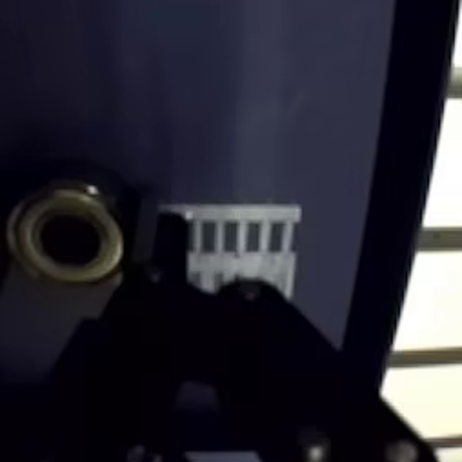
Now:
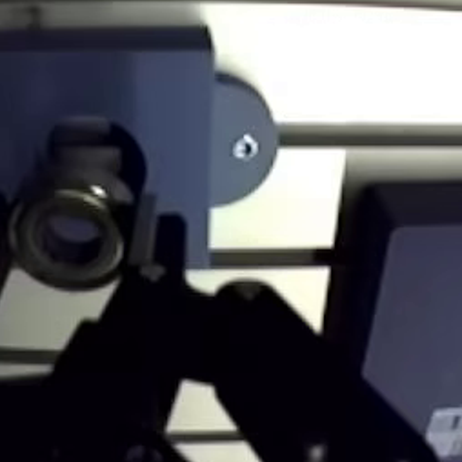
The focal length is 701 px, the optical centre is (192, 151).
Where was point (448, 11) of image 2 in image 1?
out of view
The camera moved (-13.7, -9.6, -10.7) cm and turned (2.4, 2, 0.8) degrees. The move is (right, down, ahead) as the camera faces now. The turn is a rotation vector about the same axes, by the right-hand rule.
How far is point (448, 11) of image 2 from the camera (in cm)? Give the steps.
Match in image 1: out of view, so can't triangulate
Estimated depth: about 21.7 cm
